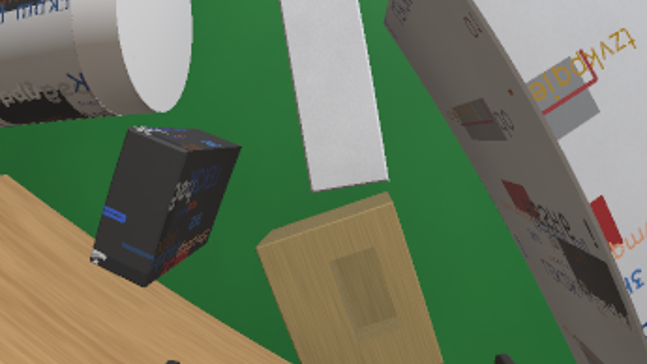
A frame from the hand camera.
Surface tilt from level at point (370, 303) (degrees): 0 deg
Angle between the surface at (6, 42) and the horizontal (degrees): 16 deg
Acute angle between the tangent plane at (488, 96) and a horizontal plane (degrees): 90 deg
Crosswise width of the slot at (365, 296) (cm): 1.6 centimeters
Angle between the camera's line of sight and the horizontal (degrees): 84 deg
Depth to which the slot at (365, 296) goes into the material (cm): 1.4 centimeters
